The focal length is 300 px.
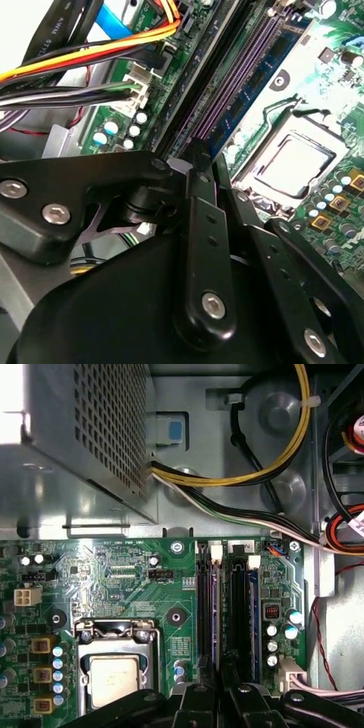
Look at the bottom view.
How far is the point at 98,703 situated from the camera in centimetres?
18.2

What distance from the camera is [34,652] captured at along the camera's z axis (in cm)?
18.3

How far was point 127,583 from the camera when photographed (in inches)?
7.43

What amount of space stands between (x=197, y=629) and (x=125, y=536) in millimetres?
73

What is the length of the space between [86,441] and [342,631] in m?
0.196

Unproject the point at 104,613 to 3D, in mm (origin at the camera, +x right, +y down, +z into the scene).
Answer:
(-48, 42, 189)

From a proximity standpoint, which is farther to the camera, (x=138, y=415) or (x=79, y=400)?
(x=138, y=415)

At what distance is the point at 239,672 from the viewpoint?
0.558 ft

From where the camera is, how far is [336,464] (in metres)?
0.189

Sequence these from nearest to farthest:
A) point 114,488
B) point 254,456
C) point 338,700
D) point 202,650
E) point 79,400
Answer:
point 79,400 → point 114,488 → point 338,700 → point 202,650 → point 254,456

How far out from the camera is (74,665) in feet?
0.609

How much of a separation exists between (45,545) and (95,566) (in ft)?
0.112

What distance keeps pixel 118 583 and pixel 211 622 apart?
6.3cm

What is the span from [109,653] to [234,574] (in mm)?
90

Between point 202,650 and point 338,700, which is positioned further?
point 202,650

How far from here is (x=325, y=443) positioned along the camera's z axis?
0.430 ft

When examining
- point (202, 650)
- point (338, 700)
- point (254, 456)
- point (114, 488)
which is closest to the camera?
point (114, 488)

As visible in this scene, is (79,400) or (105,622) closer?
(79,400)

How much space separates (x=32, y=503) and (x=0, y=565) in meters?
0.109

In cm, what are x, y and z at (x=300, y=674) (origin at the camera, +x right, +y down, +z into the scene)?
(6.6, 7.1, 16.1)

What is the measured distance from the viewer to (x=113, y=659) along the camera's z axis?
0.597 ft

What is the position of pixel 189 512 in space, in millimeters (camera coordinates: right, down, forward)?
(5, -21, 197)

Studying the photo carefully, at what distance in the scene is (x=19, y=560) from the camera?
0.192m
